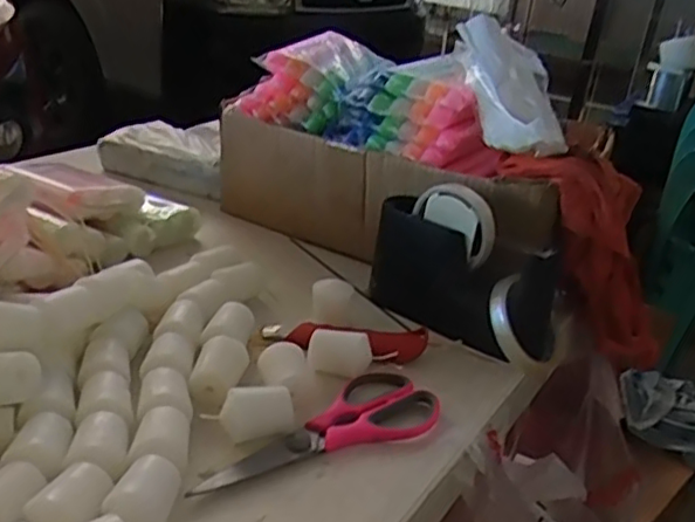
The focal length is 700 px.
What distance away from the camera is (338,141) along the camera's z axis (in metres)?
0.780

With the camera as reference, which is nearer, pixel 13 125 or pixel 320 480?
pixel 320 480

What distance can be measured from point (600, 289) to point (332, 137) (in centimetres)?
33.4

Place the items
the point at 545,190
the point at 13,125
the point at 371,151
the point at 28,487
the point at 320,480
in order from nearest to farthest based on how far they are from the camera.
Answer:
the point at 28,487 < the point at 320,480 < the point at 545,190 < the point at 371,151 < the point at 13,125

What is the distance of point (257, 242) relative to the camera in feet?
2.868

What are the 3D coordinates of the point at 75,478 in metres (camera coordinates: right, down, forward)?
(-0.163, 0.130, 0.420)

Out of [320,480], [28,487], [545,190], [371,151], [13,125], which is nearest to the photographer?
[28,487]

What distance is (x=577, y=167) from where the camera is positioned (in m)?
0.654

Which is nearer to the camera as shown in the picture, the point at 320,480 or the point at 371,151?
the point at 320,480

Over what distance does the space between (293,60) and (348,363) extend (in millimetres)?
399

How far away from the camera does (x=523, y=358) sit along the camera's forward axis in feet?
1.995

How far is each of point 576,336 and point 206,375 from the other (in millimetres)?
394

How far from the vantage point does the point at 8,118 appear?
1.490m

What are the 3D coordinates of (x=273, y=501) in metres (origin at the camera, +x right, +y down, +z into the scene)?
(-0.049, 0.159, 0.462)

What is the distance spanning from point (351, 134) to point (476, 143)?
139 mm

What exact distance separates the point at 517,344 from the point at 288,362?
0.663ft

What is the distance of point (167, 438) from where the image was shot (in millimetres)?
466

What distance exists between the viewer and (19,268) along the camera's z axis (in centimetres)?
64.7

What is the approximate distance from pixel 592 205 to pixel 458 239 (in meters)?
0.136

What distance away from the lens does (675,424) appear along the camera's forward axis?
105.4 cm

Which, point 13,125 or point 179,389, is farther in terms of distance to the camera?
point 13,125

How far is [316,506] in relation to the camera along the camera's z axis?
0.466 m

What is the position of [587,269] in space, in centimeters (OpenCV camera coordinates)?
(23.5, 0.9, 68.2)
